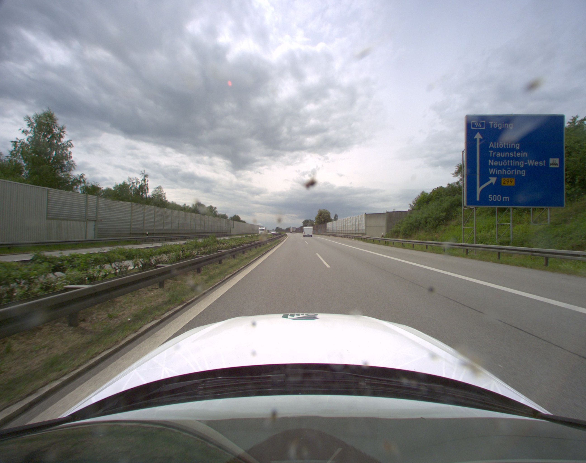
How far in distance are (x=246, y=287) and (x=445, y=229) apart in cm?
2249

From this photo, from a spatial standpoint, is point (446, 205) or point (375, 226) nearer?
point (446, 205)

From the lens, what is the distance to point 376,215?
34.3 m

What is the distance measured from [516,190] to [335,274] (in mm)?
14066

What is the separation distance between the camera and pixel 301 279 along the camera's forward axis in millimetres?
7061

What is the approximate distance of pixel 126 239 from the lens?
22.2 m

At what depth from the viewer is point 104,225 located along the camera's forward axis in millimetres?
21335

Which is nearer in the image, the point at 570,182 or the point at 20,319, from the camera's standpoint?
the point at 20,319

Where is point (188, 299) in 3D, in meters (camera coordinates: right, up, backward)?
(-2.39, -1.51, -4.85)

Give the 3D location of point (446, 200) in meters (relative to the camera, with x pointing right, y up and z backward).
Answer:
(16.27, 3.22, -23.85)

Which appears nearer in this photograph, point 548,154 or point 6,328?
point 6,328

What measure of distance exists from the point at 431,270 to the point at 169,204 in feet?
214

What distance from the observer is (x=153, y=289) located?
5.07 metres

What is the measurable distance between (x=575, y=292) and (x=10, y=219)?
27325 millimetres

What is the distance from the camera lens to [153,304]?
4218mm

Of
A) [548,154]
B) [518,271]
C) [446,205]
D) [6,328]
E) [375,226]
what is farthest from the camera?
[375,226]

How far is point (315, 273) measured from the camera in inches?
317

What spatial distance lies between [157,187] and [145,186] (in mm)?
13046

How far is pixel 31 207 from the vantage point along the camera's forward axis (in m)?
15.6

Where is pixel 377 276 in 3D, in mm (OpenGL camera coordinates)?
(2709, -1522, -7353)

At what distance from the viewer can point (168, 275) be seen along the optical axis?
15.9 ft

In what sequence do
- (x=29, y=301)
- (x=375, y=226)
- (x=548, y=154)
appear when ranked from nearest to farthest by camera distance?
(x=29, y=301) → (x=548, y=154) → (x=375, y=226)

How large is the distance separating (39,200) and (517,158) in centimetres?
3275
